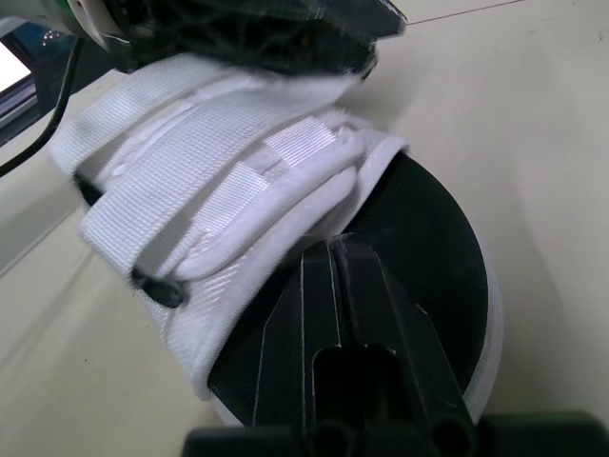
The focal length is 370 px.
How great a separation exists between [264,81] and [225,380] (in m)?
0.08

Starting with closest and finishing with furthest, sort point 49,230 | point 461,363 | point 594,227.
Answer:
point 461,363, point 594,227, point 49,230

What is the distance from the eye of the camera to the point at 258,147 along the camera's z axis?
0.294ft

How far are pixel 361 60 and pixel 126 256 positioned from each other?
0.276ft

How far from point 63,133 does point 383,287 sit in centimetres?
10.2

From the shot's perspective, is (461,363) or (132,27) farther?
(132,27)

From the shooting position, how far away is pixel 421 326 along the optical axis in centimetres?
6.4

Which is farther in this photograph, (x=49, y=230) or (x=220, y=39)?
(x=49, y=230)

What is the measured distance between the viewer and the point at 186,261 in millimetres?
85

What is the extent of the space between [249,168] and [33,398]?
144mm

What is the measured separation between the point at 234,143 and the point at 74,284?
158 mm

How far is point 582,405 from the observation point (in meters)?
0.08

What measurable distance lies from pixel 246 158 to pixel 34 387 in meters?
0.15

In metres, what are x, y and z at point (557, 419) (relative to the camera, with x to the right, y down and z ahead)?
(0.030, 0.023, 0.045)

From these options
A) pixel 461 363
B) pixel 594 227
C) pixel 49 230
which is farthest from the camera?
pixel 49 230

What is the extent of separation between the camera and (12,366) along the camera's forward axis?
0.17m

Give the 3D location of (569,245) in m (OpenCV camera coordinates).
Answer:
(0.076, 0.005, 0.107)

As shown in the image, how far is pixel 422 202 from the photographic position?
0.10 m

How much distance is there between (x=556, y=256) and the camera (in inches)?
4.22

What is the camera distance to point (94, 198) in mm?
101

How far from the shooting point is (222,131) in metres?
0.09

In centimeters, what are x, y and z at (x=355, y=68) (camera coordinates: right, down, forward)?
(1.4, -4.8, 11.2)
